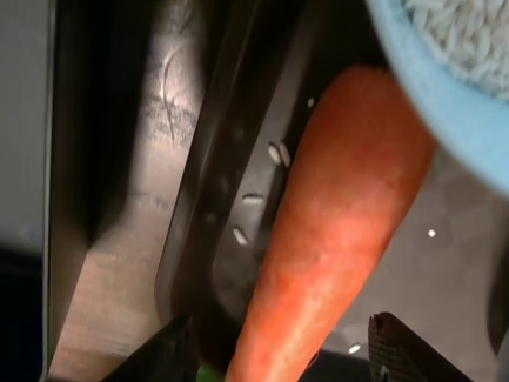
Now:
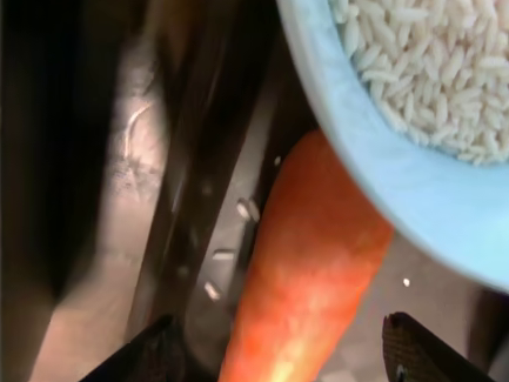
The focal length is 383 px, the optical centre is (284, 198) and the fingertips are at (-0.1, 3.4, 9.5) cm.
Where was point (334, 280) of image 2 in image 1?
[368, 214]
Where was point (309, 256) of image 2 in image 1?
[343, 191]
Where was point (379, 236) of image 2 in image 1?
[416, 171]
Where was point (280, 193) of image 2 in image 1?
[315, 129]
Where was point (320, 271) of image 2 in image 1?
[354, 206]
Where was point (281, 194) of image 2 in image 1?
[317, 130]
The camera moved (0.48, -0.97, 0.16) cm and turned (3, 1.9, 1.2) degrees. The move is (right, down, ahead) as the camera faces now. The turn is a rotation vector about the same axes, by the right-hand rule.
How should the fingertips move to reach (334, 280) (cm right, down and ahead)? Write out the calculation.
Match in image 1: (368, 214)
Lens distortion: small
Corrected for the turn = (368, 214) rotated by (-3, -1.9, -1.2) degrees = (356, 232)
Shift in y = 232 − 280 = -48 px
Pixels from centre = 232 − 198 = 34 px
Depth = (focal length × move down − pixels from centre × move ahead) ÷ shift = (383 × (-0.97) − 34 × 0.16) ÷ (-48) = (-371.51 − 5.44) ÷ (-48) = -376.95 ÷ (-48) = 7.9 cm
Right of the camera = (x − centre x) × depth ÷ focal length = (334 − 284) × 7.9 ÷ 383 = 1.0 cm
Down from the camera = (y − centre y) × depth ÷ focal length = (280 − 198) × 7.9 ÷ 383 = 1.7 cm
Offset = (right, down, depth) − fingertips = (1.0, 1.7, 7.9) − (-0.1, 3.4, 9.5) = (1.1, -1.7, -1.6) cm
Would closing now pinch that exact spot? no
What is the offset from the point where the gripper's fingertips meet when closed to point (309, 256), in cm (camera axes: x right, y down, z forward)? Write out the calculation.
Match in image 1: (343, 191)
Lens distortion: small
Corrected for the turn = (343, 191) rotated by (-3, -1.9, -1.2) degrees = (330, 210)
Shift in y = 210 − 256 = -46 px
Pixels from centre = 210 − 198 = 12 px
Depth = (focal length × move down − pixels from centre × move ahead) ÷ shift = (383 × (-0.97) − 12 × 0.16) ÷ (-46) = (-371.51 − 1.92) ÷ (-46) = -373.43 ÷ (-46) = 8.1 cm
Right of the camera = (x − centre x) × depth ÷ focal length = (309 − 284) × 8.1 ÷ 383 = 0.5 cm
Down from the camera = (y − centre y) × depth ÷ focal length = (256 − 198) × 8.1 ÷ 383 = 1.2 cm
Offset = (right, down, depth) − fingertips = (0.5, 1.2, 8.1) − (-0.1, 3.4, 9.5) = (0.6, -2.2, -1.4) cm
Would closing now pinch that exact spot? no
